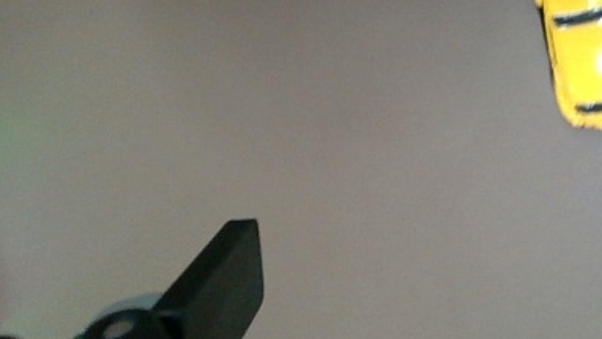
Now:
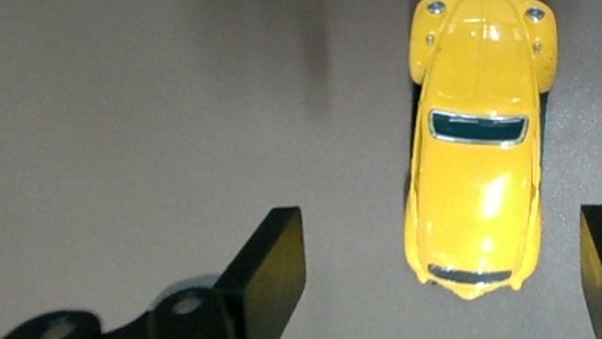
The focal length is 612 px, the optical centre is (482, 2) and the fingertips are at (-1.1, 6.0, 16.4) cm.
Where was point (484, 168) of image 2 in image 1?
[591, 39]
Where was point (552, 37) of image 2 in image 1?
out of view
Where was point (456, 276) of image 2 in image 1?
[594, 109]
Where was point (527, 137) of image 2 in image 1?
out of view
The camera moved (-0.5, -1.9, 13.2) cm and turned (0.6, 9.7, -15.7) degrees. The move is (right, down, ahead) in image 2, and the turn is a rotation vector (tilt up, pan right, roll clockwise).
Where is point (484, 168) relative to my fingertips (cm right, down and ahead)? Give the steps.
Same point in image 1: (591, 39)
Lens distortion: small
With the camera's turn undone = (591, 39) rotated by (-0.6, -9.7, 15.7) degrees = (473, 59)
Shift in y = 59 - 168 = -109 px
Pixels from centre = 59 - 2 = 57 px
Depth = (focal length * move down - pixels from centre * move ahead) / shift = (612 * (-1.9) - 57 * 13.2) / (-109) = (-1162.8 - 752.4) / (-109) = -1915.2 / (-109) = 17.6 cm
Right of the camera = (x - centre x) * depth / focal length = (484 - 482) * 17.6 / 612 = 0.1 cm
Down from the camera = (y - centre y) * depth / focal length = (168 - 2) * 17.6 / 612 = 4.8 cm
Offset = (right, down, depth) - fingertips = (0.1, 4.8, 17.6) - (-1.1, 6.0, 16.4) = (1.2, -1.2, 1.2) cm
Between the fingers? maybe
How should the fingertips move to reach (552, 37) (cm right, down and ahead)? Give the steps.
Same point in image 1: out of view, so can't triangulate
Estimated depth ~ 18.2 cm
Right of the camera = (x - centre x) * depth / focal length = (552 - 482) * 18.2 / 612 = 2.1 cm
Down from the camera = (y - centre y) * depth / focal length = (37 - 2) * 18.2 / 612 = 1.0 cm
Offset = (right, down, depth) - fingertips = (2.1, 1.0, 18.2) - (-1.1, 6.0, 16.4) = (3.2, -5.0, 1.8) cm
Between the fingers? no
